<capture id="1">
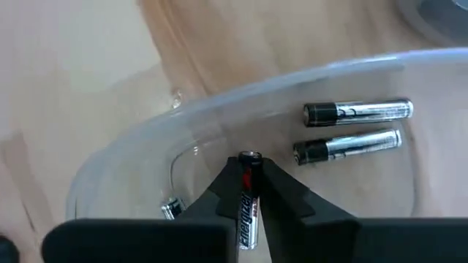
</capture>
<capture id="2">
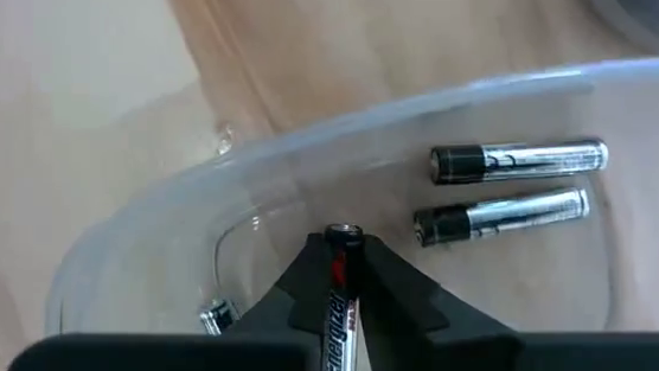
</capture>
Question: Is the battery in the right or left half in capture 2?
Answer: right

